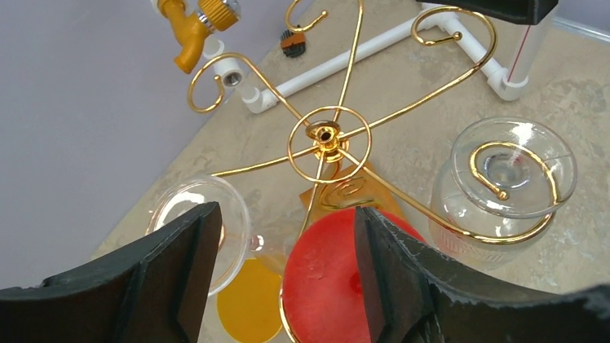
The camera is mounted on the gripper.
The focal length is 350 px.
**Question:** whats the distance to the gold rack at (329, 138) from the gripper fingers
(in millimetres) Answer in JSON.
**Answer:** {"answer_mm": 84}

